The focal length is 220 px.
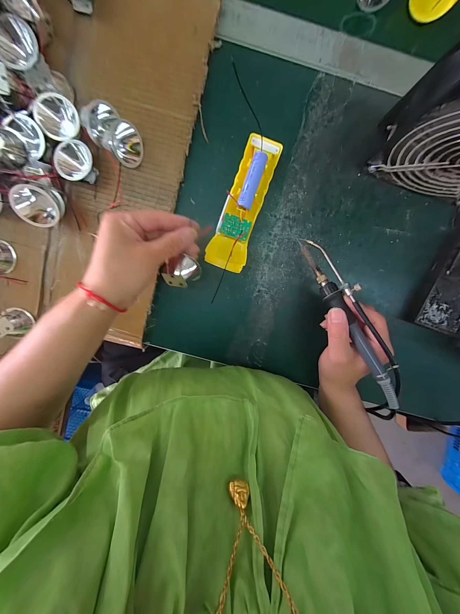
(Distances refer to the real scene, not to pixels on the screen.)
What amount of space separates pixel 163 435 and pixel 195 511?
0.191ft

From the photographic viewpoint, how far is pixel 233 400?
0.230 metres

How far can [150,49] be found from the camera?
259 mm

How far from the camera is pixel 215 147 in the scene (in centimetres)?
28.3

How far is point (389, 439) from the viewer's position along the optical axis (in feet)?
3.905

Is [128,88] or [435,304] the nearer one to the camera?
[128,88]

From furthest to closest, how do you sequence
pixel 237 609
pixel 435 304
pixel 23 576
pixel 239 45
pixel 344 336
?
1. pixel 435 304
2. pixel 239 45
3. pixel 344 336
4. pixel 237 609
5. pixel 23 576

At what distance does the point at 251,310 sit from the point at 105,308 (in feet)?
0.617

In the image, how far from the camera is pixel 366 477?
0.649ft

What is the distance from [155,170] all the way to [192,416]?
29.7 centimetres

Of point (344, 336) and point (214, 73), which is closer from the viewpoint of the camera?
point (344, 336)

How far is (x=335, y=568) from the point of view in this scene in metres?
0.144

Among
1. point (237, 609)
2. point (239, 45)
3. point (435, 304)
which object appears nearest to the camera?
point (237, 609)

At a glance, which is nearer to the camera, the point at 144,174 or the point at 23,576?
the point at 23,576

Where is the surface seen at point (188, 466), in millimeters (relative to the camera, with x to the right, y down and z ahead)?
(-32, 122, 165)

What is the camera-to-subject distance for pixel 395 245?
0.985 feet

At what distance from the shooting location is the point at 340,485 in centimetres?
18.9

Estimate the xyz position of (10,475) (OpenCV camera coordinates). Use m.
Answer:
(-0.134, 0.103, 0.132)

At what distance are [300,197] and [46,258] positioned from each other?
35.2cm

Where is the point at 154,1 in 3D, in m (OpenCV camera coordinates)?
(-0.087, -0.353, 0.251)

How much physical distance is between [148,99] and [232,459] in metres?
0.415

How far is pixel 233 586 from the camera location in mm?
136

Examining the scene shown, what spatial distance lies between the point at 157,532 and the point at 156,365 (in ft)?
0.825
